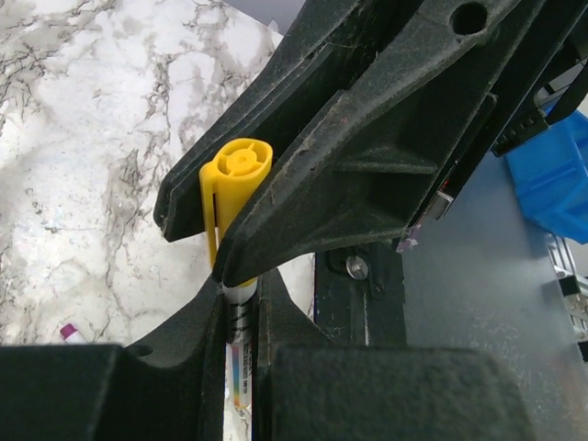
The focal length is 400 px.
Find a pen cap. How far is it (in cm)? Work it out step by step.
Pixel: (232, 175)
Edges: (199, 180), (243, 206)
Size in pixels = √((243 - 199)² + (206 - 180)²) = 51 px
Actual size ≈ 1.1 cm
Distance = focal length · actual size / size in pixels = 400 · 1.1 / 51 = 8.6 cm
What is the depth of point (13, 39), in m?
0.358
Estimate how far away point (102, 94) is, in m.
0.383
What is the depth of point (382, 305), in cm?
44.7
